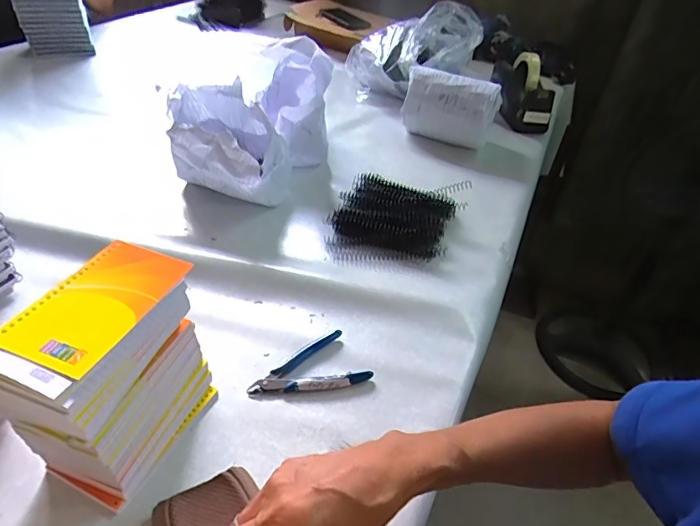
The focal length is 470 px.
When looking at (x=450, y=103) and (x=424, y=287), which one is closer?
(x=424, y=287)

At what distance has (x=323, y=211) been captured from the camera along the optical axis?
0.739 metres

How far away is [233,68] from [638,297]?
4.945ft

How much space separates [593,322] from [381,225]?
4.606 feet

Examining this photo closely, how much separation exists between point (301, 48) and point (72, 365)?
663 millimetres

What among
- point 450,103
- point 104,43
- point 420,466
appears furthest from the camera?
point 104,43

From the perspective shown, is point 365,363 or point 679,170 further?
point 679,170

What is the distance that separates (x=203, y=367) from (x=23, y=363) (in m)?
0.174

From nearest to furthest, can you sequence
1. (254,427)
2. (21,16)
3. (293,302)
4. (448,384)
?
(254,427)
(448,384)
(293,302)
(21,16)

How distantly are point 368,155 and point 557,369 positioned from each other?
1.183m

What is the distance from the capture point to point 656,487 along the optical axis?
320mm

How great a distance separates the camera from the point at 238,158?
2.052ft

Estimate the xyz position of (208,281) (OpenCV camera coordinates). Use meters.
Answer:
(-0.177, 0.023, 0.582)

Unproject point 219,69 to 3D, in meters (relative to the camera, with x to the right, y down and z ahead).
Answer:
(-0.362, -0.538, 1.291)

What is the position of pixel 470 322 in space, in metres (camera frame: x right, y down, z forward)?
(0.149, 0.073, 0.574)

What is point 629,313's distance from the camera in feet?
5.456

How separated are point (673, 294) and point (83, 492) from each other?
177.8 cm

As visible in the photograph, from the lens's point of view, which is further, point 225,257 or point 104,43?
point 104,43

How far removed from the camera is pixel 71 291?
14.23 inches

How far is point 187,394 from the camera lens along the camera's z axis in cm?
43.9

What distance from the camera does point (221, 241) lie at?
26.60 inches

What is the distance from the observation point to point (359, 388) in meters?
0.484

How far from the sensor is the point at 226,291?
0.576 m
